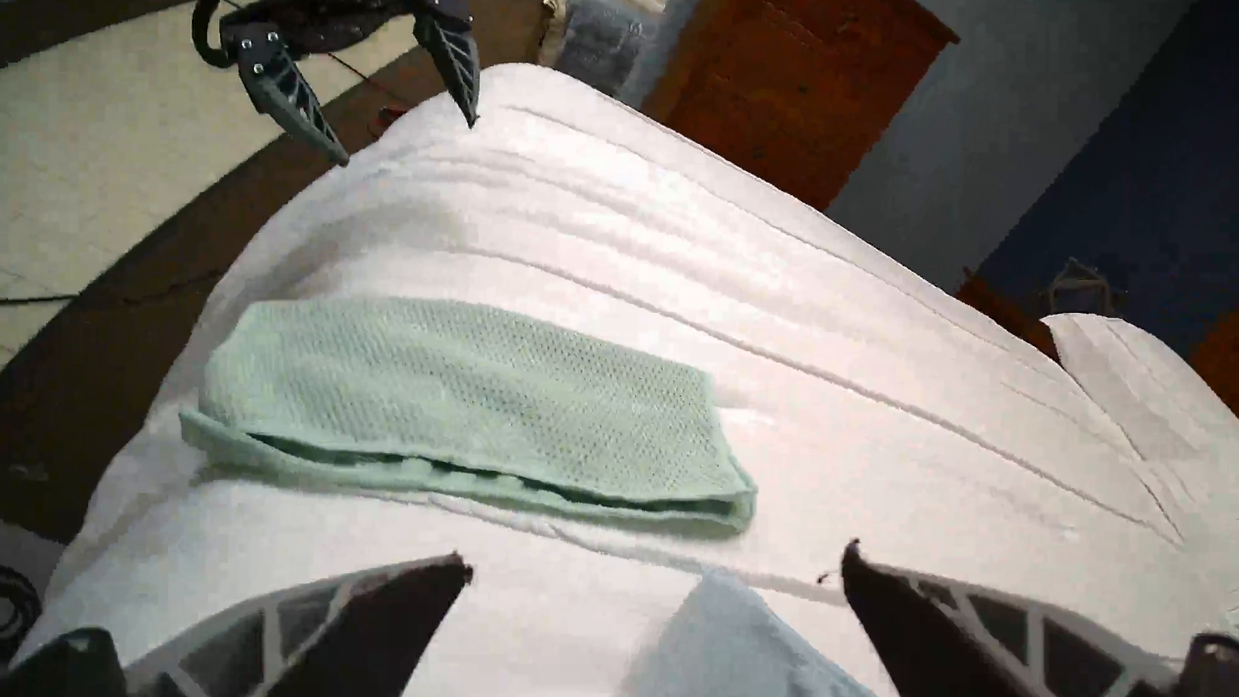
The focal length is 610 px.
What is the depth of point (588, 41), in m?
3.309
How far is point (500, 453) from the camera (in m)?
0.275
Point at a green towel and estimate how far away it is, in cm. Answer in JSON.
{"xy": [394, 393], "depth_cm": 27.6}
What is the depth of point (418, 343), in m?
0.308
